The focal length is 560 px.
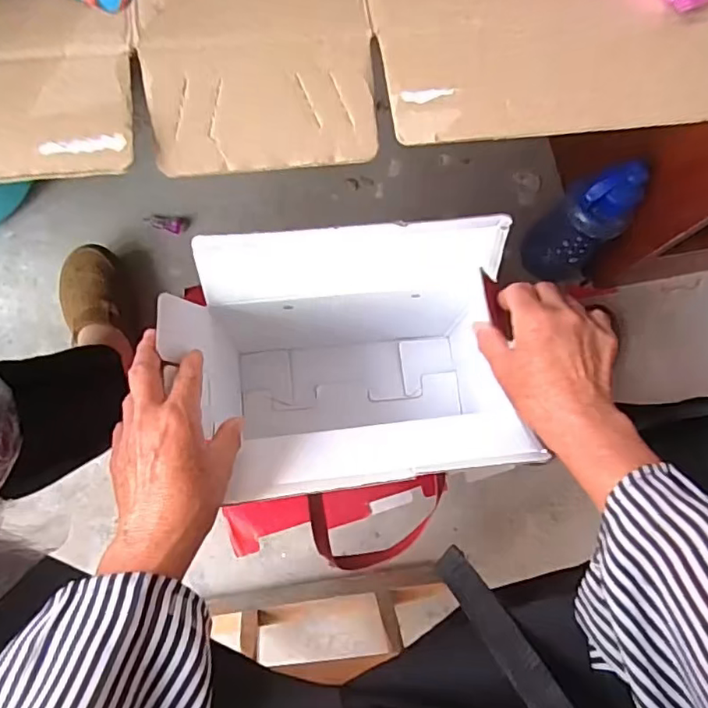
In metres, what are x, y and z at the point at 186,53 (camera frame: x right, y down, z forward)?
(-0.099, -0.177, 0.331)

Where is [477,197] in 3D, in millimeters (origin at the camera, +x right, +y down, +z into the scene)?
(193, -244, 877)

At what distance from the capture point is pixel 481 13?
343mm

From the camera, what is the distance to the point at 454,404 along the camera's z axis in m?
0.661

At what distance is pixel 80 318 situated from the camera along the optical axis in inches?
26.84

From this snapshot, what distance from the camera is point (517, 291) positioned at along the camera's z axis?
0.434 meters

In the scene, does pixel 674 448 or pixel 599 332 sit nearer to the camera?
pixel 599 332

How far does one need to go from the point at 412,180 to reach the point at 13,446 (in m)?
0.653

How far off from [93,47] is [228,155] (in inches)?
3.69

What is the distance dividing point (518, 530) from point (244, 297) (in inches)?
19.24

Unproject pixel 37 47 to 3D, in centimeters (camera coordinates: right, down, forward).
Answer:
(-18.2, -17.6, 32.3)

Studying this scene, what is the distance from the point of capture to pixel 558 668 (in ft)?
1.144

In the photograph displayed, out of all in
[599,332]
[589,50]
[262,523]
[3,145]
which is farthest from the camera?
[262,523]

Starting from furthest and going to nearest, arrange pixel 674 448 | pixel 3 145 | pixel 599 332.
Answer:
pixel 674 448, pixel 599 332, pixel 3 145

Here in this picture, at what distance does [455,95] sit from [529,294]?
0.158m

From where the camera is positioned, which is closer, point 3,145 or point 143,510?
point 3,145

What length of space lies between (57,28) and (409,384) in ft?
1.549

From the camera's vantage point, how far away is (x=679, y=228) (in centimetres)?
66.5

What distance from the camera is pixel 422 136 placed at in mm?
336

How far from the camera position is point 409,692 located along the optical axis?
35.0 cm

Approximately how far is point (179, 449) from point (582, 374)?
0.274 m

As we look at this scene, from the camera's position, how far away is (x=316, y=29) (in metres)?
0.339
